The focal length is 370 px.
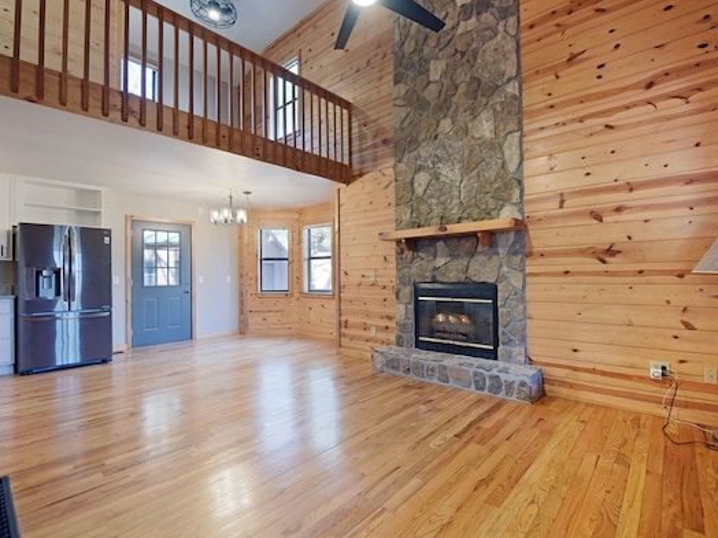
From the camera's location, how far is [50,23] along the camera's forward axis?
15.3 ft

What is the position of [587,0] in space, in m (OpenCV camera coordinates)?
(1.96, -2.29, 3.16)

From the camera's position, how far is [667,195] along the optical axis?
2.74 meters

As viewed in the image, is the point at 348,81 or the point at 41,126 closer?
the point at 41,126

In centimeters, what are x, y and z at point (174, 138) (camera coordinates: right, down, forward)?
(-173, -123, 362)

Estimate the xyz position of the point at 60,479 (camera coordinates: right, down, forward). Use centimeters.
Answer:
(-164, 116, 210)

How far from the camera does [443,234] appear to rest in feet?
12.9

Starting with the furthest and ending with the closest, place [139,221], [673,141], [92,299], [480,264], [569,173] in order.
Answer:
1. [139,221]
2. [92,299]
3. [480,264]
4. [569,173]
5. [673,141]

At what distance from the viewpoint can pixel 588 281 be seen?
10.2 feet

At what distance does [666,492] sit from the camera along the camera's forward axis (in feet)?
5.96

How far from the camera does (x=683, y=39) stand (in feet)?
8.90

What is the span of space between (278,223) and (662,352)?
616cm

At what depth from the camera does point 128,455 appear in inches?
93.3

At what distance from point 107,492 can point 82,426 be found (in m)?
1.15

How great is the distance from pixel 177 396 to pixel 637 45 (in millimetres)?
4925

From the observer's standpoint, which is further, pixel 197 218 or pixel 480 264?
pixel 197 218

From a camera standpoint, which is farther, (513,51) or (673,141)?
(513,51)

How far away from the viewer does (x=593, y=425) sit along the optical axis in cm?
265

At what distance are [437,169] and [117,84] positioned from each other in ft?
15.7

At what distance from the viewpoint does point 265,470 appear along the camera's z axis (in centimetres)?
214

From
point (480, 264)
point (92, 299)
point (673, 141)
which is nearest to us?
point (673, 141)

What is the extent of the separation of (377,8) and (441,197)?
2960mm

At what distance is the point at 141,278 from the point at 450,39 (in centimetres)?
564
